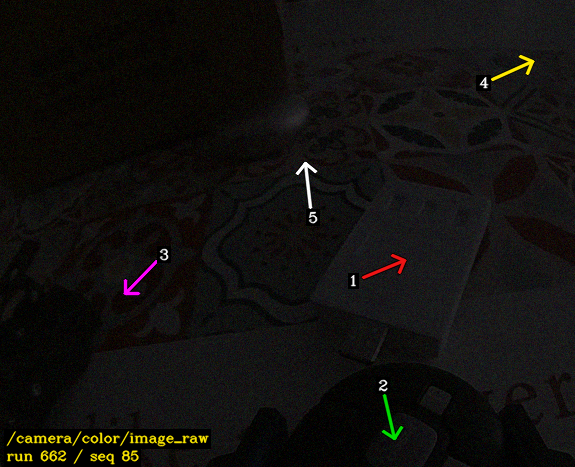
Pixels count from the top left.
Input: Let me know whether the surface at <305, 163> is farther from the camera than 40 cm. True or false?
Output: false
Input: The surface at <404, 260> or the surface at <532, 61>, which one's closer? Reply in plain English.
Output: In the comparison between the surface at <532, 61> and the surface at <404, 260>, the closer to the camera is the surface at <404, 260>.
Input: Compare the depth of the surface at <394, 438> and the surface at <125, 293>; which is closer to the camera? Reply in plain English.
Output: In the comparison between the surface at <394, 438> and the surface at <125, 293>, the closer to the camera is the surface at <394, 438>.
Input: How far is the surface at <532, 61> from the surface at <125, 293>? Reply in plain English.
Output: From the surface at <532, 61> to the surface at <125, 293> it is 36.4 cm.
